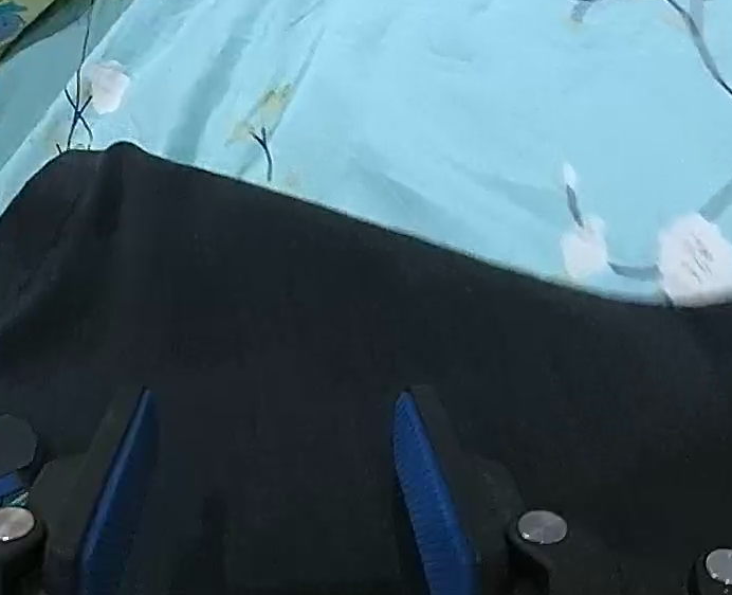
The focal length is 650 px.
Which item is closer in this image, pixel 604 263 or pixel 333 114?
pixel 604 263

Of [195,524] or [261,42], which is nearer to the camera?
[195,524]

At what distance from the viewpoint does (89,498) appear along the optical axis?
0.08 meters

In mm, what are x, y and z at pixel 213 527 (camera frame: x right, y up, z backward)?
(-42, -68, -177)

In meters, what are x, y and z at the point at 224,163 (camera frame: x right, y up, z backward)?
(-0.061, 0.058, -0.275)

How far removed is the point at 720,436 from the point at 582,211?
0.09 m

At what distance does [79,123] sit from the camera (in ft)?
1.12

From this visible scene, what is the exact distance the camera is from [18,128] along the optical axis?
361 millimetres

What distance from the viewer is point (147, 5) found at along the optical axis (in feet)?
1.13

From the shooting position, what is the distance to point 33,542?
0.07 m

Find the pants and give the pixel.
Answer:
[545, 385]

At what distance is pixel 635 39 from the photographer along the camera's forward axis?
0.20 meters

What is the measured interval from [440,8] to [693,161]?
12.9 cm

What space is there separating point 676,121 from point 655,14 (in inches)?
1.90

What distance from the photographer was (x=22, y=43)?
38.0 centimetres

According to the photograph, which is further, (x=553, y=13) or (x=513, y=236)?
(x=553, y=13)

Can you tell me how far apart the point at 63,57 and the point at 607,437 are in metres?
0.40

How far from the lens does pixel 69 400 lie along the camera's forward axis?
21.0 cm
